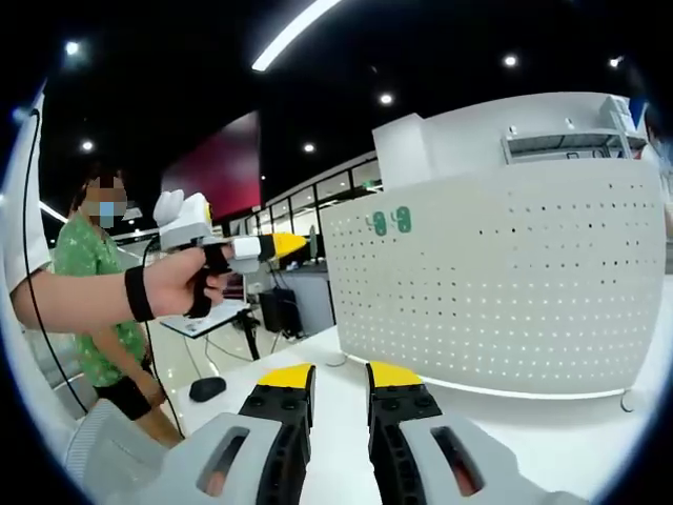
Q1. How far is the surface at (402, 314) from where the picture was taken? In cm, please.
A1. It's about 39.9 centimetres away.

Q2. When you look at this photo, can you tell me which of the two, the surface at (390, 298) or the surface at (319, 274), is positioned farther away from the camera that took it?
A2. The surface at (319, 274) is further away.

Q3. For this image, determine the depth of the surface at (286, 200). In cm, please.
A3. Its depth is about 550.6 centimetres.

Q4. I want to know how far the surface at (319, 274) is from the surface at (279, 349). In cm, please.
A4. Looks like 93.7 centimetres.

